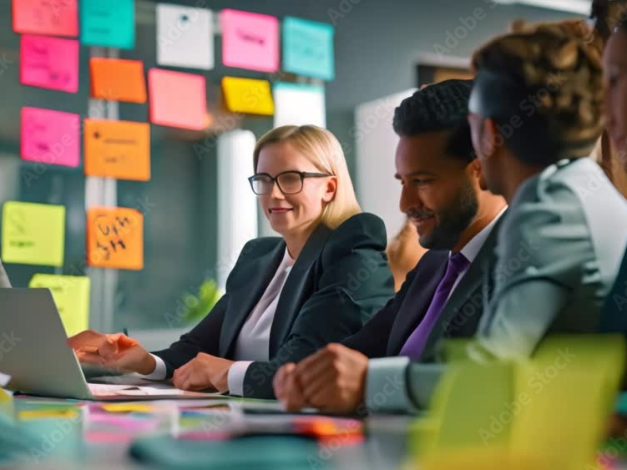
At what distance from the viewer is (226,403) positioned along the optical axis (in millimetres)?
1341

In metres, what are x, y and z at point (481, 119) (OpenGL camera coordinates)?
(0.25, 0.17, -1.22)

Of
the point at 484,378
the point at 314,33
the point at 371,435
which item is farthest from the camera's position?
the point at 314,33

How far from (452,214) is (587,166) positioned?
0.37m

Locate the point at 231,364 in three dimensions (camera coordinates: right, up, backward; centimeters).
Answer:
(-17, -27, -173)

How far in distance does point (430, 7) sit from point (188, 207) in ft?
6.46

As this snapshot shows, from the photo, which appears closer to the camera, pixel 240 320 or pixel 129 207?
pixel 240 320

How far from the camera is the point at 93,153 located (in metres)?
3.61

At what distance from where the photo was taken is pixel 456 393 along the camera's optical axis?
757 millimetres

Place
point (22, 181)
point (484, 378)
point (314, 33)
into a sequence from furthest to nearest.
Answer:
point (314, 33) → point (22, 181) → point (484, 378)

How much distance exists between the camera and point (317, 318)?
6.04ft

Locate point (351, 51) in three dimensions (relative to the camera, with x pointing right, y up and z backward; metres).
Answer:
(0.21, 1.00, -4.47)

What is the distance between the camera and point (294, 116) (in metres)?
4.12

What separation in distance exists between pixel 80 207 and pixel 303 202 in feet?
5.81

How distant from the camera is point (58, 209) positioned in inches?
139

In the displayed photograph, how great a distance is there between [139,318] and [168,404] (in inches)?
97.3

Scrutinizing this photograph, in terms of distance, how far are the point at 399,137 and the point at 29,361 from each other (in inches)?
31.6

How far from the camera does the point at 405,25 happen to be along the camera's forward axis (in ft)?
15.4

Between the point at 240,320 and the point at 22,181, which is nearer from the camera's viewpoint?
the point at 240,320

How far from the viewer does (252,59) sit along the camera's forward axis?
4032mm

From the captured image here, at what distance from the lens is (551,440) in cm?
72

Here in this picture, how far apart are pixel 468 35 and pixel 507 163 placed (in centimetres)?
395

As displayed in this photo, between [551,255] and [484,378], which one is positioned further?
[551,255]
